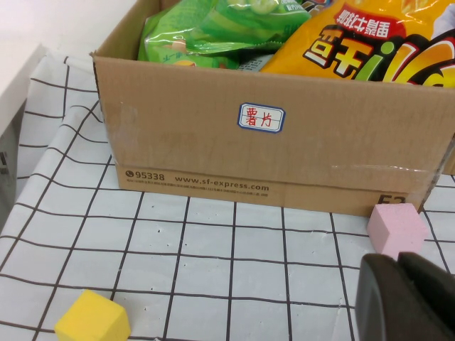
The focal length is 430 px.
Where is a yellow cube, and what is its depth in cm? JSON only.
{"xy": [92, 320], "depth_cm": 27.9}
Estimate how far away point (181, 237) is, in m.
0.379
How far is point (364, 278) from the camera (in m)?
0.109
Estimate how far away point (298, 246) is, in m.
0.377
